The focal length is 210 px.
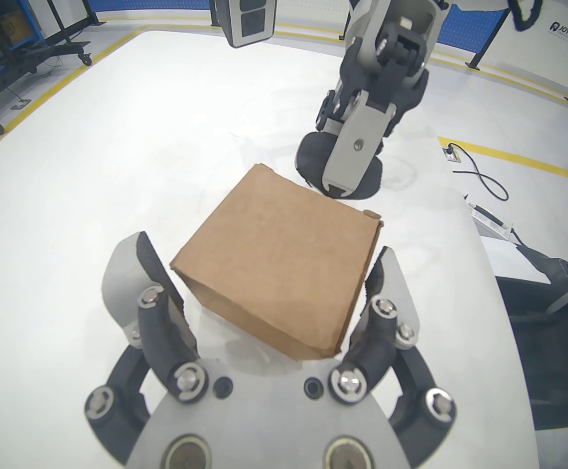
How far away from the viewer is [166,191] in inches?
8.58

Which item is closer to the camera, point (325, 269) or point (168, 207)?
point (325, 269)

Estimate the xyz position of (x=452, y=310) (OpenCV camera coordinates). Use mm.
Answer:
(159, 63, 178)

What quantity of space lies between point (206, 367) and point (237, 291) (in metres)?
0.033

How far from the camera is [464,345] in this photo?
0.163 metres

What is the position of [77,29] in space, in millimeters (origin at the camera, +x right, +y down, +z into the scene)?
(-2214, -2383, 2082)

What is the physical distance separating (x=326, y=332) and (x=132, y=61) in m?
0.529

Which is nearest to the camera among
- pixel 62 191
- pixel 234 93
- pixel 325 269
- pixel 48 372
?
pixel 325 269

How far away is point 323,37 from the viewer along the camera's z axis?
7.091ft

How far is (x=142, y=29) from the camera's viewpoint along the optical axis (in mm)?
2140

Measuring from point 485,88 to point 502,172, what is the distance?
4.672ft

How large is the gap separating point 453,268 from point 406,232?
5.4cm

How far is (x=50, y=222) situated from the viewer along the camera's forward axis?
0.613 ft

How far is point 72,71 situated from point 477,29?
3.968 metres

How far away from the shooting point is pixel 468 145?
1356 mm

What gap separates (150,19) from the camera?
2.274 m

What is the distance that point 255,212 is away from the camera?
11.4cm

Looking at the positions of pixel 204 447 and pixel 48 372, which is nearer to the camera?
pixel 204 447

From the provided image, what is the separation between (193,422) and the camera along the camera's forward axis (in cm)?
5.0

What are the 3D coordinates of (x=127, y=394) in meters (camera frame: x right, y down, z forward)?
(-0.047, 0.051, 0.065)

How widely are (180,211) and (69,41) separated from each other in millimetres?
3228

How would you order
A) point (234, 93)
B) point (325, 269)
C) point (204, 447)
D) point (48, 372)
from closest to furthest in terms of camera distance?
1. point (204, 447)
2. point (325, 269)
3. point (48, 372)
4. point (234, 93)

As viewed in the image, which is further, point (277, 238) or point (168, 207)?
point (168, 207)
